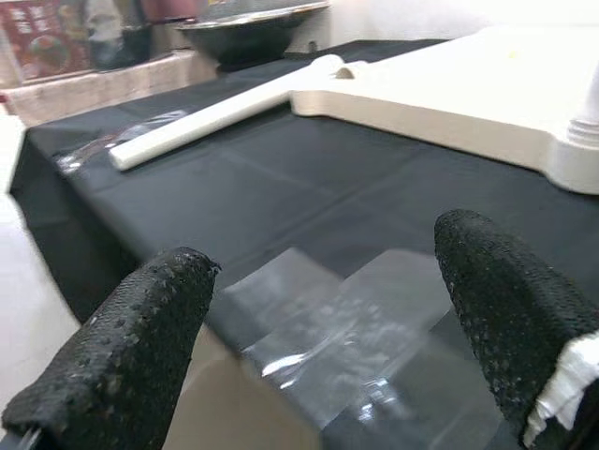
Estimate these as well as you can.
The spot at (167,272) sits 7.9 cm from the camera.
The spot at (27,39) sits 94.0 cm from the camera.
The spot at (268,240) sits 28.8 cm from the camera.
The spot at (190,171) sits 40.8 cm from the camera.
The spot at (100,22) sits 101.5 cm from the camera.
